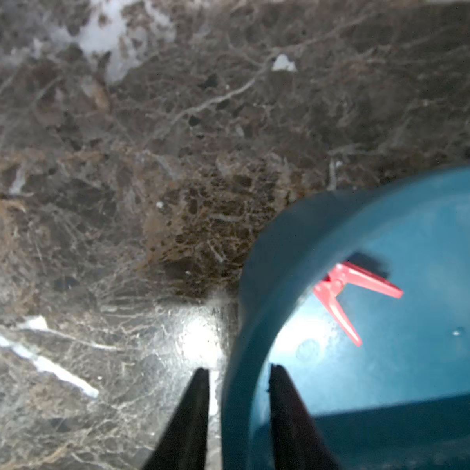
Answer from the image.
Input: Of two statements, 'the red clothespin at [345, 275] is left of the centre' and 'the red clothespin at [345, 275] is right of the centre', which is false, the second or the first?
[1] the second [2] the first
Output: [2]
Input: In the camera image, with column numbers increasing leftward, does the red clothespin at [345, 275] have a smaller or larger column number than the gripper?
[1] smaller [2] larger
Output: [1]
